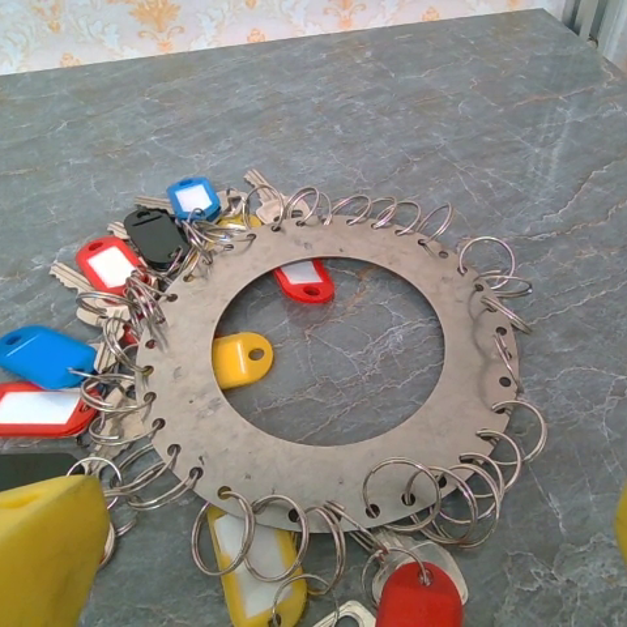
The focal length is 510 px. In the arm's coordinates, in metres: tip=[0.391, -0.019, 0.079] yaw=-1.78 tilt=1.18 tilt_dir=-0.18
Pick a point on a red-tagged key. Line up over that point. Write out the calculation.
Red-tagged key: pixel (412, 604)
Where the gripper would land: (375, 589)
Error right in the picture ≈ 0.009 m
Error up in the picture ≈ -0.005 m
Picture right, in the arm's axes = (cos(yaw), sin(yaw)) = (cos(-1.78), sin(-1.78)) = (-0.208, -0.978)
Picture up, in the arm's axes = (-sin(yaw), cos(yaw)) = (0.978, -0.208)
Move = error right × picture right + error up × picture up = 0.009 × (-0.208, -0.978) + (-0.005) × (0.978, -0.208) = (-0.007, -0.008) m
Target = tip + move = (0.391, -0.019) + (-0.007, -0.008) = (0.384, -0.027) m
Length of the move = √((-0.007)² + (-0.008)²) = 0.011 m
Lined up already (within 0.02 m)? 0.011 < 0.02, so yes
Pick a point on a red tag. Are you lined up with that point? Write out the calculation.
Red tag: pixel (305, 281)
Where the gripper would land: (375, 589)
Error right in the picture ≈ -0.027 m
Error up in the picture ≈ 0.115 m
Picture right, in the arm's axes = (cos(yaw), sin(yaw)) = (cos(-1.78), sin(-1.78)) = (-0.208, -0.978)
Picture up, in the arm's axes = (-sin(yaw), cos(yaw)) = (0.978, -0.208)
Move = error right × picture right + error up × picture up = -0.027 × (-0.208, -0.978) + 0.115 × (0.978, -0.208) = (0.118, 0.002) m
Target = tip + move = (0.391, -0.019) + (0.118, 0.002) = (0.509, -0.017) m
Length of the move = √(0.118² + 0.002²) = 0.118 m
Lined up (within 0.02 m)? 0.118 ≥ 0.02, so no
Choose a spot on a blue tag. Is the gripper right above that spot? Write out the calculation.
Blue tag: pixel (37, 353)
Where the gripper would land: (375, 589)
Error right in the picture ≈ -0.126 m
Error up in the picture ≈ 0.079 m
Picture right, in the arm's axes = (cos(yaw), sin(yaw)) = (cos(-1.78), sin(-1.78)) = (-0.208, -0.978)
Picture up, in the arm's axes = (-sin(yaw), cos(yaw)) = (0.978, -0.208)
Move = error right × picture right + error up × picture up = -0.126 × (-0.208, -0.978) + 0.079 × (0.978, -0.208) = (0.103, 0.107) m
Target = tip + move = (0.391, -0.019) + (0.103, 0.107) = (0.494, 0.088) m
Length of the move = √(0.103² + 0.107²) = 0.149 m
Lined up (within 0.02 m)? 0.149 ≥ 0.02, so no
